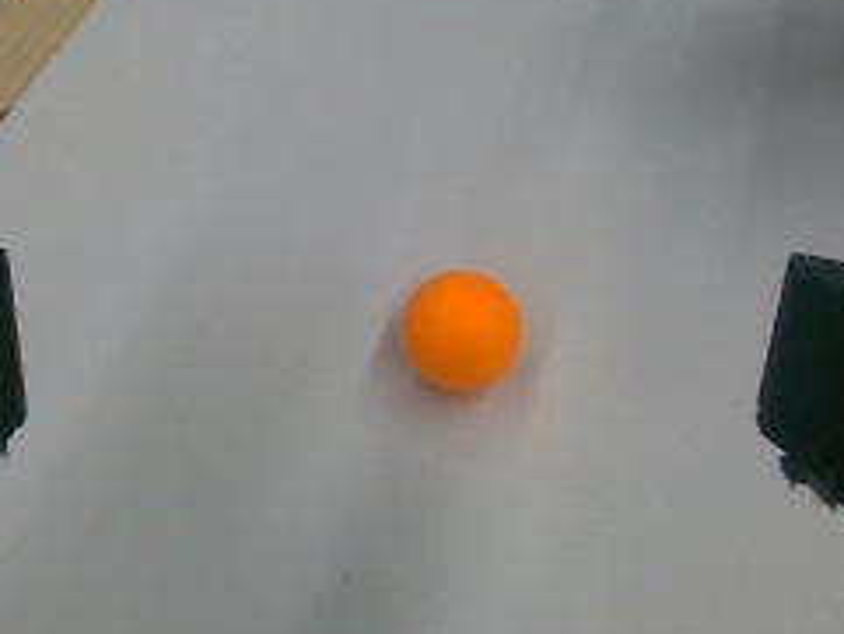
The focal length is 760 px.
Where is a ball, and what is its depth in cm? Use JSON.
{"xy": [464, 331], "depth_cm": 24.3}
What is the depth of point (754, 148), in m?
0.306
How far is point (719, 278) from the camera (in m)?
0.278
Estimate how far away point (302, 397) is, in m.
0.278
